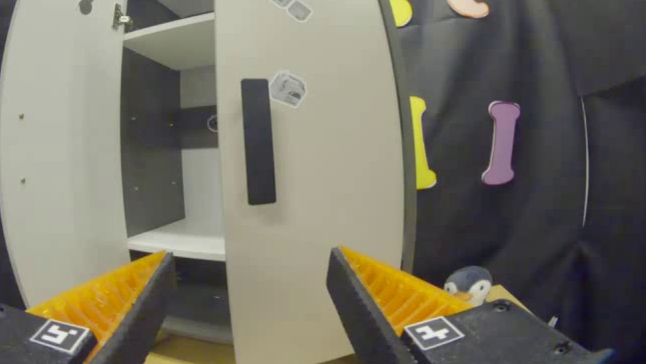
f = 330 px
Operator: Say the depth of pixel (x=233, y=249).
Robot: 36.8cm
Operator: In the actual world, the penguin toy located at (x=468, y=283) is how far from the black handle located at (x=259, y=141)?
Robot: 52.1cm
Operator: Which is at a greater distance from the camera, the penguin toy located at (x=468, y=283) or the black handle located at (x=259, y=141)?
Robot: The penguin toy
